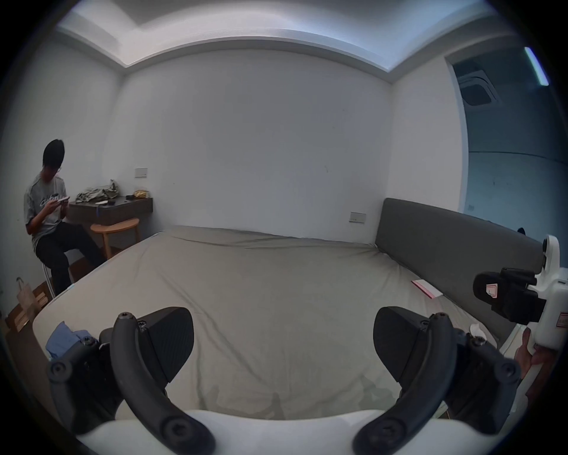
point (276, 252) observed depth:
1119 mm
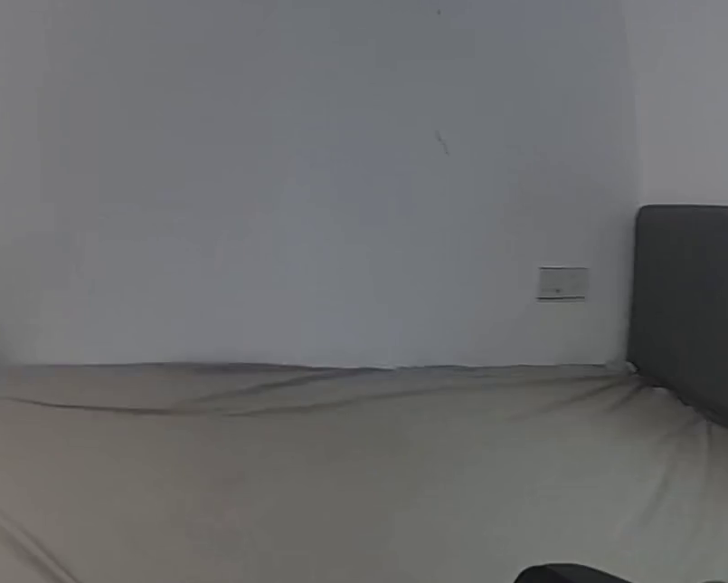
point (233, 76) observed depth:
1344 mm
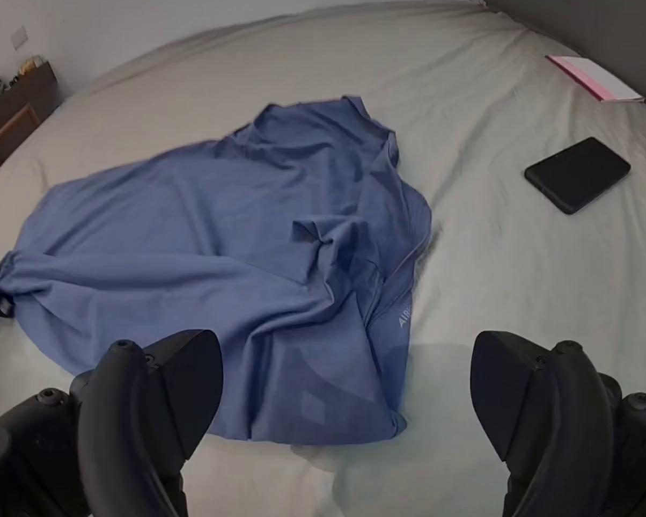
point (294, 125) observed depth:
350 mm
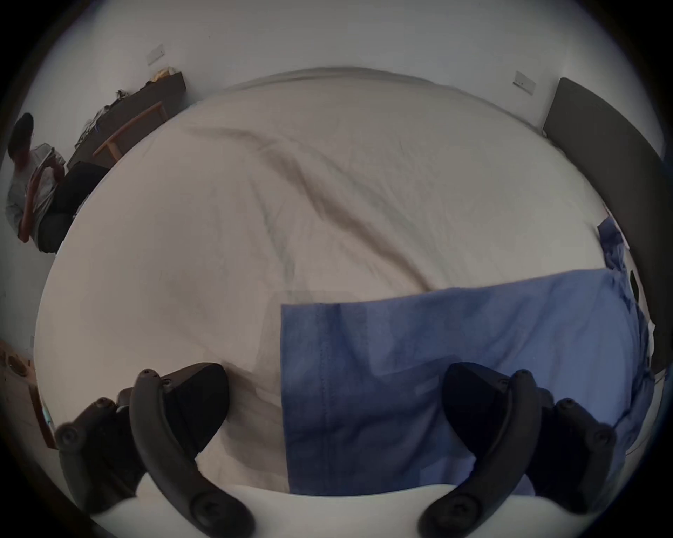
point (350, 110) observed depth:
244 mm
